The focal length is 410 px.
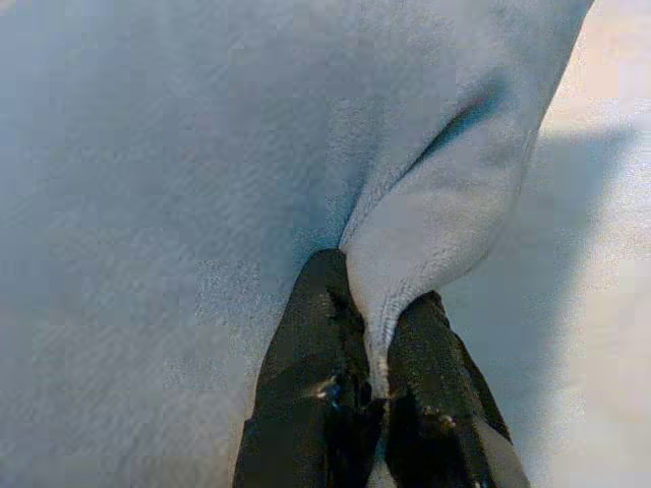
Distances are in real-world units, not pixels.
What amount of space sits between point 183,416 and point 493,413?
53mm

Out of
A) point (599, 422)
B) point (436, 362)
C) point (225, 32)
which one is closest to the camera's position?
point (436, 362)

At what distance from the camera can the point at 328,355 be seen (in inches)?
2.47

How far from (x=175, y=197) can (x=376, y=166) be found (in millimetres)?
46

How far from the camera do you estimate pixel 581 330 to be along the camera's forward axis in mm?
199

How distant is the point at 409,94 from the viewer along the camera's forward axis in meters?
0.094

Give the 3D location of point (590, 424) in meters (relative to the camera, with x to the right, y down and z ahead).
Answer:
(0.114, 0.078, 0.175)

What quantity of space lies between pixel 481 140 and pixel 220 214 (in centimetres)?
6.2

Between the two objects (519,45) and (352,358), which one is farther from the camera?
(519,45)

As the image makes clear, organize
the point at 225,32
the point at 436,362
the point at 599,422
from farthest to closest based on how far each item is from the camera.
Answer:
the point at 599,422
the point at 225,32
the point at 436,362

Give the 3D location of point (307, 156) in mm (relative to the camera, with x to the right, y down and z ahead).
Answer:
(-4, -19, 93)

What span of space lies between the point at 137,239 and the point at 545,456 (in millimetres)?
184

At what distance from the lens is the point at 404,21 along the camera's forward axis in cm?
9.3

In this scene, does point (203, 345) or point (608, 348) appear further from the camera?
point (608, 348)

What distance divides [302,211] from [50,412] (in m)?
0.061

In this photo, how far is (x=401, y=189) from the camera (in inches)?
3.65

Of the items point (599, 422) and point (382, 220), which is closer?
point (382, 220)

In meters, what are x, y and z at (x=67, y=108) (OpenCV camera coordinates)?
(-0.058, -0.030, 0.092)

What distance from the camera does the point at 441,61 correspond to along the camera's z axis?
0.094m

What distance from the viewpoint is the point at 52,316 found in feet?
0.266

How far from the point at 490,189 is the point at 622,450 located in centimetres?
14.8

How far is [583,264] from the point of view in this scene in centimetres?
21.8

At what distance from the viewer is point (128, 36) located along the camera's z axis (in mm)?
93
